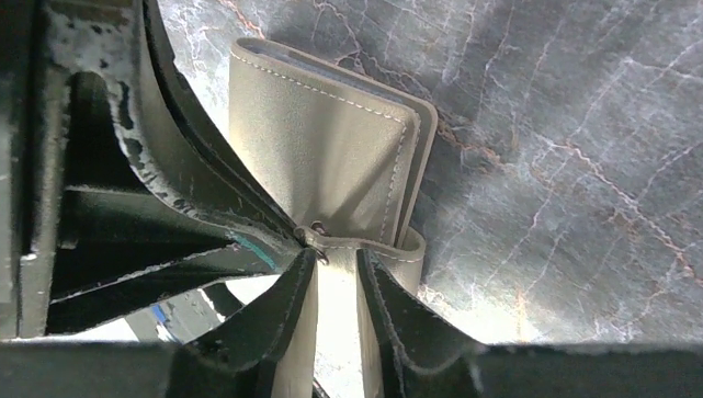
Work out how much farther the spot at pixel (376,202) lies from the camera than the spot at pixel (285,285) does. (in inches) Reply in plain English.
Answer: Roughly 1.3 in farther from the camera.
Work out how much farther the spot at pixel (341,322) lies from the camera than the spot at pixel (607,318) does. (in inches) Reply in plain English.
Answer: Roughly 2.5 in farther from the camera.
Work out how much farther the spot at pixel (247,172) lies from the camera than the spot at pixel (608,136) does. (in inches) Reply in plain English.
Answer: Roughly 0.8 in farther from the camera.
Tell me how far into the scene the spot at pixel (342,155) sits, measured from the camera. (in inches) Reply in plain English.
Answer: 5.6 in, roughly.
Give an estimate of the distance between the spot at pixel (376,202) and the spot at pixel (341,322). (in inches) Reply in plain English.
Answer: 2.6 in or so.
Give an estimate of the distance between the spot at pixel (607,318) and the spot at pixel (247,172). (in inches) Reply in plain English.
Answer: Roughly 4.1 in in a straight line.
